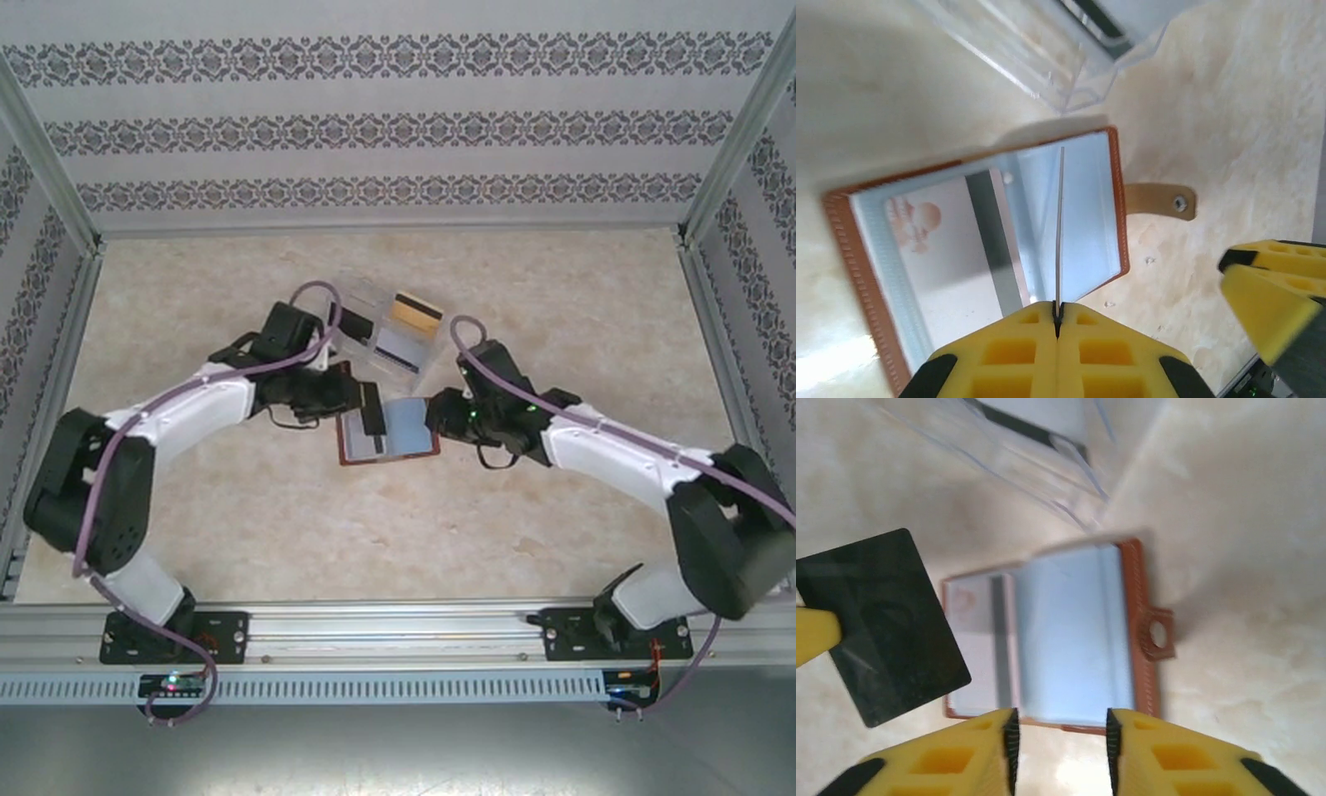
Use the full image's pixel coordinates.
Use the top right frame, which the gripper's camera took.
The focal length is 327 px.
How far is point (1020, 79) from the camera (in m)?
0.171
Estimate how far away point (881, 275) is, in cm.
13.7
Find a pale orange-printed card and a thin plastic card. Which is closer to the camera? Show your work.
Pale orange-printed card: pixel (933, 249), depth ≈ 14.6 cm
Thin plastic card: pixel (1059, 232), depth ≈ 18.4 cm
Depths: 14.6 < 18.4
Answer: pale orange-printed card
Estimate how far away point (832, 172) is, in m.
0.127
